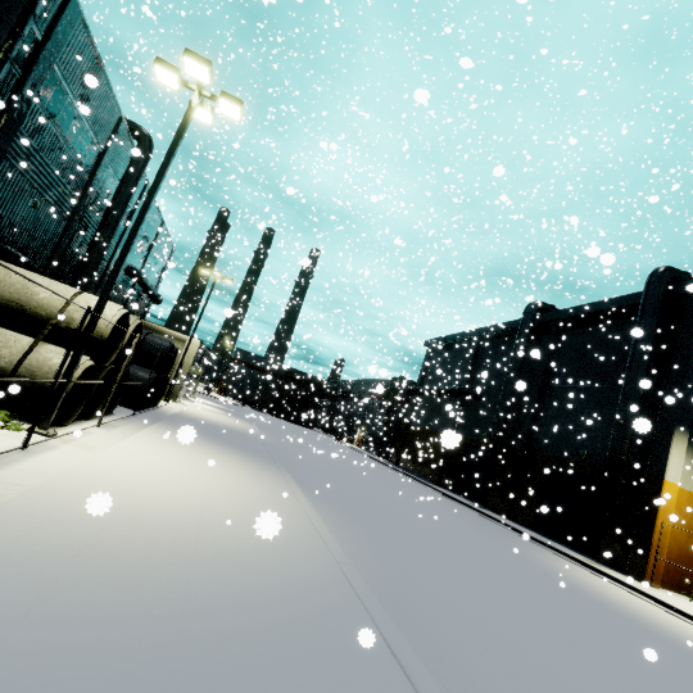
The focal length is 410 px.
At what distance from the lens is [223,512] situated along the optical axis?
8009 mm

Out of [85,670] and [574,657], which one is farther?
[574,657]

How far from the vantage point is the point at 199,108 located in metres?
12.2

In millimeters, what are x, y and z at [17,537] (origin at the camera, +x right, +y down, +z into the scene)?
(-3680, 2137, 4548)

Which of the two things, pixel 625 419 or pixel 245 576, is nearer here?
pixel 245 576

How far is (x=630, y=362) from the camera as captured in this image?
73.1 ft

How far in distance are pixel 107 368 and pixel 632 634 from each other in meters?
16.7

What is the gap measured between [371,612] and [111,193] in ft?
98.2

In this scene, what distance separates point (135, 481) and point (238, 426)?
19725 mm

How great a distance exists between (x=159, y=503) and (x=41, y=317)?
24.4ft

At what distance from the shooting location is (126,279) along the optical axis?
35866 mm

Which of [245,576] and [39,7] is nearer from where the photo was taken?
[245,576]

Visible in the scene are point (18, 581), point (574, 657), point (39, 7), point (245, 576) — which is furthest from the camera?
point (39, 7)

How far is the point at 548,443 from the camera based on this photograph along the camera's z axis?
28.2 m

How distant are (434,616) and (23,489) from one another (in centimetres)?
708

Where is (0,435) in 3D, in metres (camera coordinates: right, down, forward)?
(-7.21, 1.87, 8.51)

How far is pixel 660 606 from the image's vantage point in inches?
625

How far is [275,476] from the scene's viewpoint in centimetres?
1378

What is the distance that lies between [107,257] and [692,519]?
129 ft

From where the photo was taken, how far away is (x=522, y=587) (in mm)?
11609

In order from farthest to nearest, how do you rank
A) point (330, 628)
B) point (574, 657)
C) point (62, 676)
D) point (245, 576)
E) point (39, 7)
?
1. point (39, 7)
2. point (574, 657)
3. point (245, 576)
4. point (330, 628)
5. point (62, 676)

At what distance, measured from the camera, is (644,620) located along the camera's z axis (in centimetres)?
1278

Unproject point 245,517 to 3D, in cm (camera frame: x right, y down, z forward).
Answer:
(-201, 343, 815)
